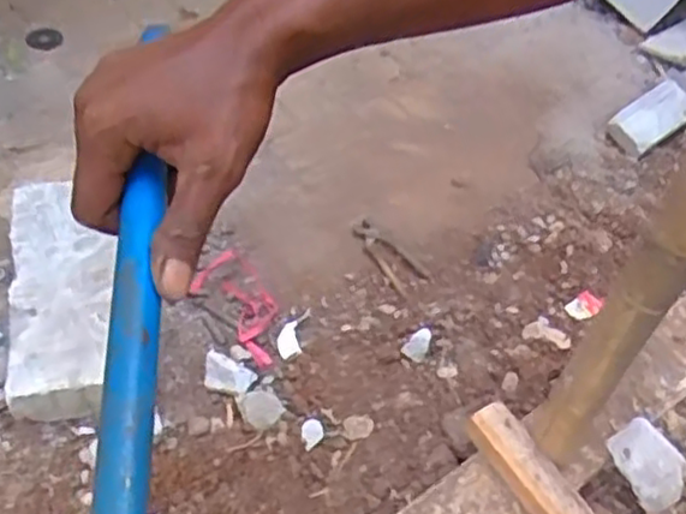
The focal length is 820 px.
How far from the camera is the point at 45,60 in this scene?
1.682 meters

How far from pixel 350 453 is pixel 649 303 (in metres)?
0.488

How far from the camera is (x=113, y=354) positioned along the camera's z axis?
1.159 feet

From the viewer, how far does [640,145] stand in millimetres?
1628

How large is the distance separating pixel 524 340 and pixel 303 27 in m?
0.947

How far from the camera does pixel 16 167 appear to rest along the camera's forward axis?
1504mm

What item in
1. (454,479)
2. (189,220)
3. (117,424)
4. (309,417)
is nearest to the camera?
(117,424)

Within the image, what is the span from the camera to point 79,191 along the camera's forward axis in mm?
406

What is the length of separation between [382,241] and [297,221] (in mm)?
157

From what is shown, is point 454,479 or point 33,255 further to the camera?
point 33,255

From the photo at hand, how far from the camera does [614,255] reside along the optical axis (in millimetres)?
1394

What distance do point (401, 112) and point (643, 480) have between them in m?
0.881

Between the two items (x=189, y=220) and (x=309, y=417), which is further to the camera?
(x=309, y=417)

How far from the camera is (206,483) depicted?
3.672ft

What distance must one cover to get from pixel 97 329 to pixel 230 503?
32.8 cm

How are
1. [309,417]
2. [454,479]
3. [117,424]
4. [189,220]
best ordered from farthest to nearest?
1. [309,417]
2. [454,479]
3. [189,220]
4. [117,424]

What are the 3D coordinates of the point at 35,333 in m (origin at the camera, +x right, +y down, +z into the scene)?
(-0.445, 0.110, 1.201)

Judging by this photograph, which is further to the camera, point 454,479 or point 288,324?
point 288,324

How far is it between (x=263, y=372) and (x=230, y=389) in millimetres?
59

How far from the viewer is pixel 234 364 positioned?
4.078 feet

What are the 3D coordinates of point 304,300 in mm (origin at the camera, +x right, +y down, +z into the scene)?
(-63, 72, 1358)

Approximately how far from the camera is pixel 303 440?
3.852ft

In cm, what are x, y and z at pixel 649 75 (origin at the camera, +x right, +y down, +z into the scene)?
(66.4, -39.5, 177.5)
